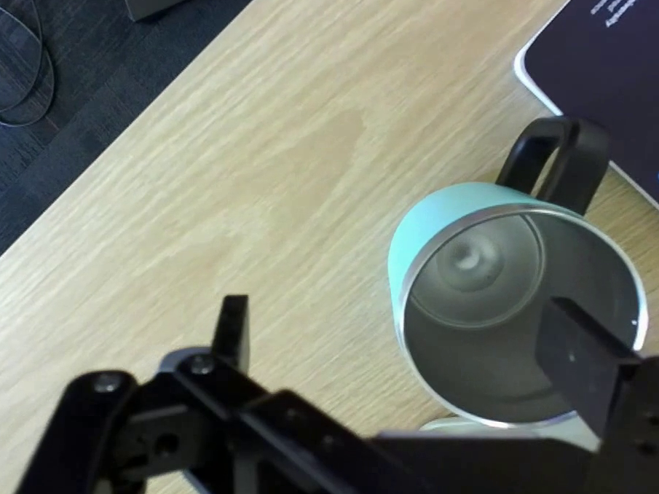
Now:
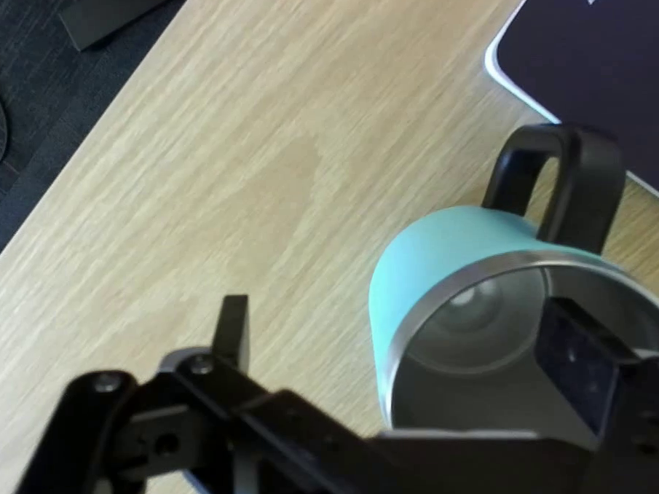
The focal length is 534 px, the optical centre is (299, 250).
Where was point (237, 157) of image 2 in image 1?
[294, 119]
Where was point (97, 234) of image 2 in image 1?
[164, 170]
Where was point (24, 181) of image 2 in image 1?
[63, 137]
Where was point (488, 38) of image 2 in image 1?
[519, 45]
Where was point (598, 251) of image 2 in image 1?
[581, 214]
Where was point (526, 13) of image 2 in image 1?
[553, 27]
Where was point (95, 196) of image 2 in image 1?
[168, 137]
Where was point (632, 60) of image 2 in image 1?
[636, 77]
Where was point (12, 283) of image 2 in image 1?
[85, 204]
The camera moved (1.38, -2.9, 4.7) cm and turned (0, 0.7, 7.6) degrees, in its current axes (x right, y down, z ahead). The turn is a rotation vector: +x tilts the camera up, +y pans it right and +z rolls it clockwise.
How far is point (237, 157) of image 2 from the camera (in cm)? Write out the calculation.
Match in image 1: (294, 119)
Lens distortion: small
Without the rotation = (294, 119) rotated by (0, -0.7, -7.6) degrees = (270, 121)
Disparity in y = 121 - 157 = -36 px
Pixels from centre = 121 - 250 = -129 px
Depth = (focal length × move down - pixels from centre × move ahead) / disparity = (534 × (-2.9) - (-129) × 4.7) / (-36) = (-1548.6 - (-606.3)) / (-36) = -942.3 / (-36) = 26.2 cm
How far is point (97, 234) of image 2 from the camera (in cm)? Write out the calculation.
Match in image 1: (164, 170)
Lens distortion: small
Without the rotation = (164, 170) rotated by (0, -0.7, -7.6) degrees = (148, 189)
Disparity in x = 148 - 97 = 51 px
Pixels from centre = 148 - 299 = -151 px
Depth = (focal length × move right - pixels from centre × move ahead) / disparity = (534 × 1.38 - (-151) × 4.7) / 51 = (736.92 - (-709.7)) / 51 = 1446.62 / 51 = 28.4 cm
